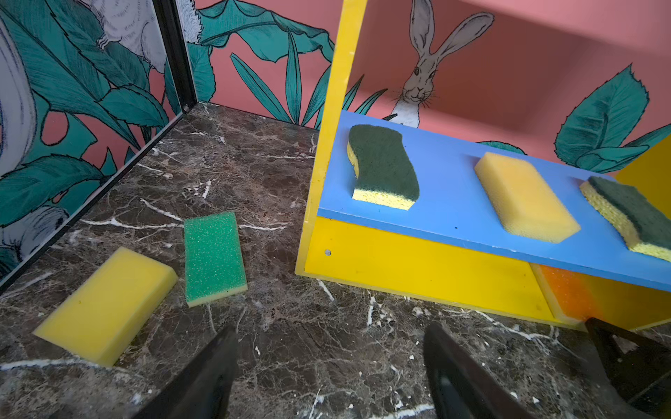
Distance from the end of the fingers to the yellow sponge at (x=105, y=304), please.
[1] 453 mm
[2] 284 mm
[3] 722 mm
2
distance gripper fingertips→the bright green sponge at (x=214, y=257)?
[1] 673 mm
[2] 1070 mm
[3] 423 mm
[4] 266 mm
4
